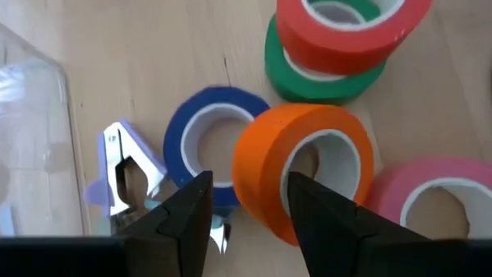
Q: Scanning the picture right to left like Arabic text, which would you reach first, the purple staple remover or the plain pink roll @ (462, 175)?
A: the plain pink roll
Q: With y growing downward, would a filter keeping objects whose y is smaller than the y of the red roll @ (337, 48) keep the plain pink roll @ (462, 175)?
A: no
Q: Someone faces the lens and wants the plain pink roll @ (462, 175). Starting from the purple staple remover, which way should they reach, their left or right?
A: left
Q: A gripper starting at the camera moves straight at a fixed speed. Which of the purple staple remover or the red roll @ (337, 48) takes more time to reach?
A: the purple staple remover
Q: After a quarter turn clockwise of the image, which of the red roll @ (337, 48) or the plain pink roll @ (462, 175) lies closer to the left edge?
A: the plain pink roll
Q: A rangefinder aimed at the purple staple remover accidentally measured the red roll @ (337, 48) instead. Is the resulting reading for the purple staple remover too high or too low?
A: too low
